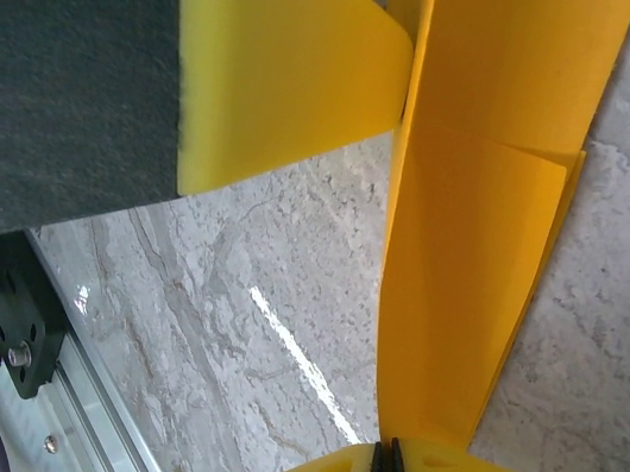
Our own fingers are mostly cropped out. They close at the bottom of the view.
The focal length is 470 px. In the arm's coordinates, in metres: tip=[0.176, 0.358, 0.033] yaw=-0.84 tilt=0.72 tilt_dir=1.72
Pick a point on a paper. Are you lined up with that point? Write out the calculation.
Paper: pixel (474, 238)
Spot straight below the gripper: (423, 438)
Error right in the image ≈ 0.013 m
Error up in the image ≈ 0.045 m
Image right, in the arm's axes = (cos(yaw), sin(yaw)) = (cos(-0.84), sin(-0.84)) = (0.667, -0.745)
Image up, in the arm's axes = (-sin(yaw), cos(yaw)) = (0.745, 0.667)
Move = error right * image right + error up * image up = 0.013 * (0.667, -0.745) + 0.045 * (0.745, 0.667) = (0.042, 0.020) m
New position = tip + move = (0.176, 0.358) + (0.042, 0.020) = (0.218, 0.378) m
Distance to move = sqrt(0.042^2 + 0.020^2) = 0.047 m
Lined up (within 0.02 m)? 0.047 >= 0.02, so no
